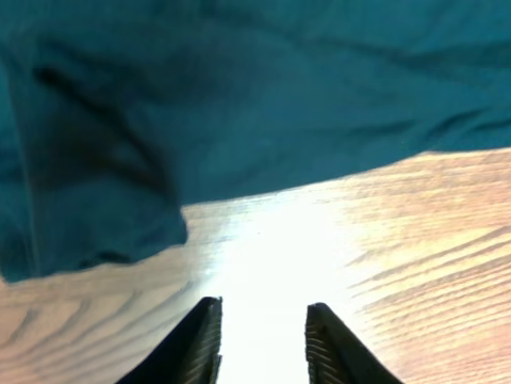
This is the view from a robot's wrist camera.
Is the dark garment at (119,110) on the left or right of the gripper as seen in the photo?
Left
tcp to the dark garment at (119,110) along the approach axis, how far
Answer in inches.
Around 4.4 inches
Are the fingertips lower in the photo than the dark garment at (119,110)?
Yes
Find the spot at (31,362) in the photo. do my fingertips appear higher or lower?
Higher
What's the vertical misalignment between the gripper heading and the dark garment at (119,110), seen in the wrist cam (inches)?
Up by 1.2 inches
